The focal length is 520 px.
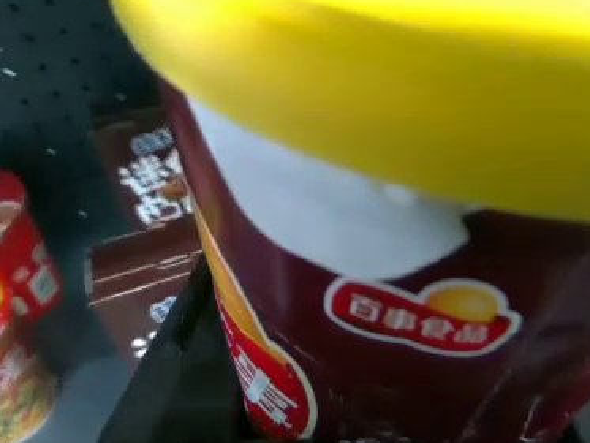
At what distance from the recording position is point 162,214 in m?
0.44

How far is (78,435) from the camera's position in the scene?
1.223ft

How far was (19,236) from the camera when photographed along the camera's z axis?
400 mm

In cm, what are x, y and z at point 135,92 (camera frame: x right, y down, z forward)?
(-13.5, -10.9, 46.0)

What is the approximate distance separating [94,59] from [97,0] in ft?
0.15

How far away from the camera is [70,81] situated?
0.44 metres

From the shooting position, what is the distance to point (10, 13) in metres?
0.39

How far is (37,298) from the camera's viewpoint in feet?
1.44

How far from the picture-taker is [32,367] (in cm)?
35.6

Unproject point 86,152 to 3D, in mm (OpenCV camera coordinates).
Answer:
(-182, -60, 477)

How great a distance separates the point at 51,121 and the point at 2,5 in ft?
0.31

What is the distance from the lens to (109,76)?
0.45 m

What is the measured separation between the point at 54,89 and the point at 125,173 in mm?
98

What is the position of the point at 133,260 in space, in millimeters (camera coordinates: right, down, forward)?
(-82, 20, 277)

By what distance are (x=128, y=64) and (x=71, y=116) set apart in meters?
0.07

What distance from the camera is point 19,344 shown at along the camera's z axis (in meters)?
0.34
